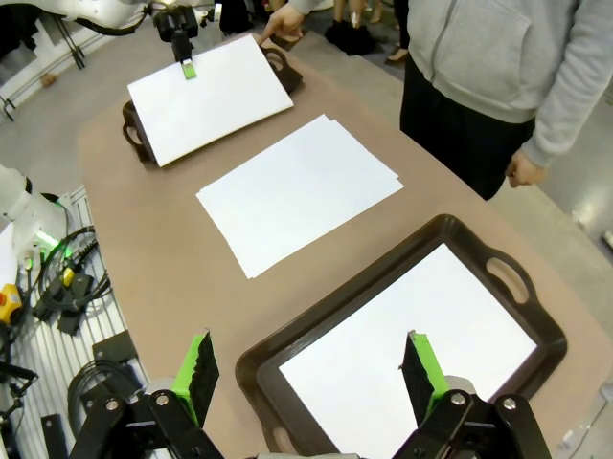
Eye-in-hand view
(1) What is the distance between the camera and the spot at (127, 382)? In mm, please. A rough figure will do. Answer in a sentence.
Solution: The spot at (127, 382) is at a depth of 566mm.
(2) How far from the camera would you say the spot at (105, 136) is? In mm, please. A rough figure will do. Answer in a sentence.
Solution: The photo places the spot at (105, 136) at a depth of 741mm.
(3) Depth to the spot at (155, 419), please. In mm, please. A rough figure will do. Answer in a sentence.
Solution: Seen from the camera, the spot at (155, 419) lies at a depth of 83mm.
